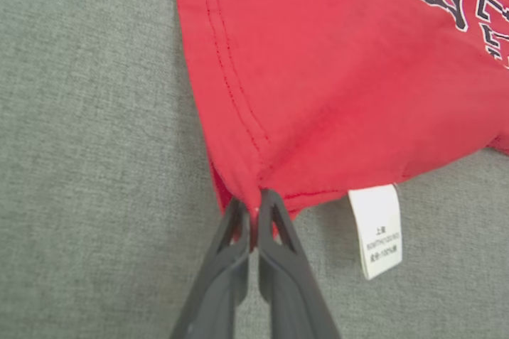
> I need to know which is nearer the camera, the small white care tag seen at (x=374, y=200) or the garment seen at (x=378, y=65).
the small white care tag
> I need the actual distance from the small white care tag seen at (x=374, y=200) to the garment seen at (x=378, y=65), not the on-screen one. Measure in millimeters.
71 mm
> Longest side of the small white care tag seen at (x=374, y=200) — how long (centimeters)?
3.0 cm
